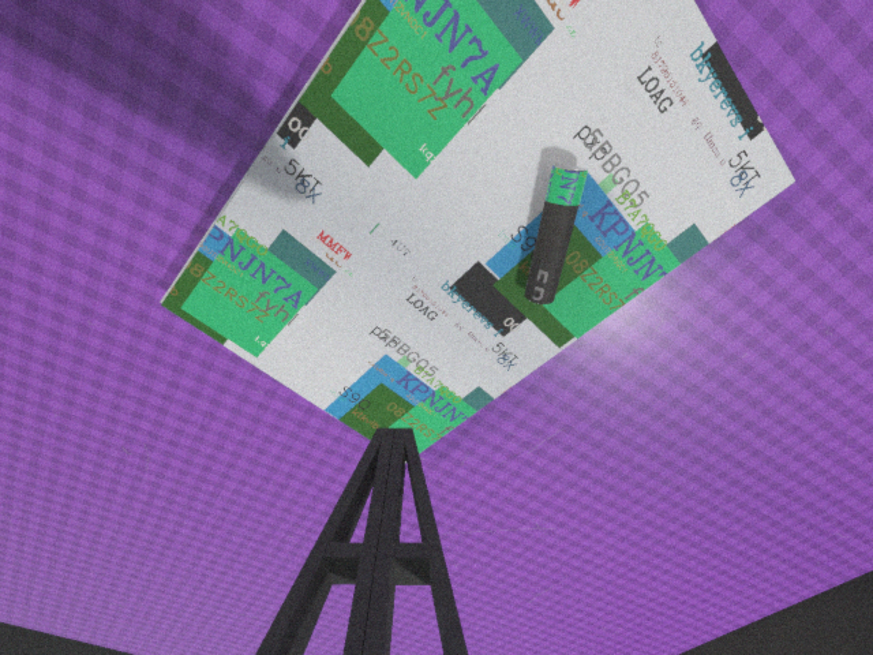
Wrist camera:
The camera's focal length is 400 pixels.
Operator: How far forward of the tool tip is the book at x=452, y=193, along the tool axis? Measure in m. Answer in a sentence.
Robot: The gripper's remaining advance to be level with the book at x=452, y=193 is 0.073 m.
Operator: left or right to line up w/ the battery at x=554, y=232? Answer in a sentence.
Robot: To center on the battery at x=554, y=232, the arm must translate right.
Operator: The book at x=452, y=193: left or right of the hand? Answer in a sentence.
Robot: In this image, the book at x=452, y=193 sits on the gripper's right.
